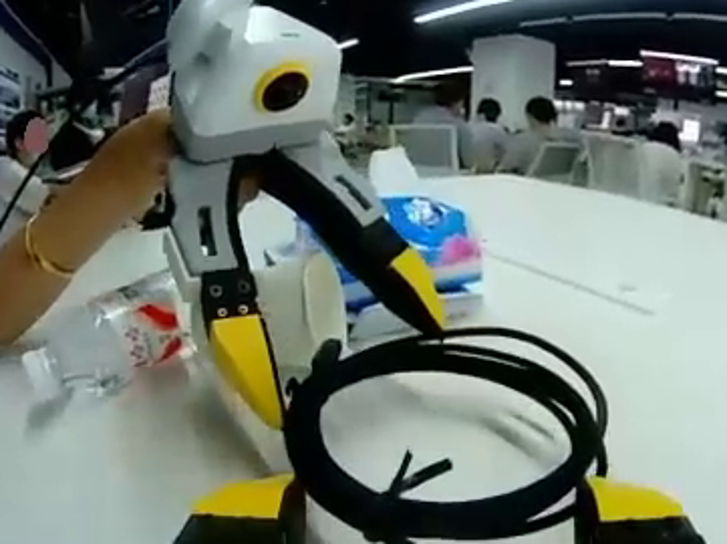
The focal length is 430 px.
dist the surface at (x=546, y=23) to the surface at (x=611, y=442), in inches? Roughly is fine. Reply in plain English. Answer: distance from the surface at (x=546, y=23) to the surface at (x=611, y=442) is roughly 214 inches
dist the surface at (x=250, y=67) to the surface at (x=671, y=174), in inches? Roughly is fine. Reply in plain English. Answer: distance from the surface at (x=250, y=67) to the surface at (x=671, y=174) is roughly 109 inches
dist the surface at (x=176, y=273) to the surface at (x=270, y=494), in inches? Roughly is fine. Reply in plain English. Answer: distance from the surface at (x=176, y=273) to the surface at (x=270, y=494) is roughly 5 inches
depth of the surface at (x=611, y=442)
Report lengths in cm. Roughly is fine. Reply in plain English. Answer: In this image, the depth of the surface at (x=611, y=442) is roughly 18 centimetres.
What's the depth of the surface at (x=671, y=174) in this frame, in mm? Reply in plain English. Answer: The surface at (x=671, y=174) is at a depth of 2086 millimetres.
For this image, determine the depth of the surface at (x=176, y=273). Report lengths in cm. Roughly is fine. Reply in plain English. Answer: The camera sees the surface at (x=176, y=273) at a depth of 18 centimetres.
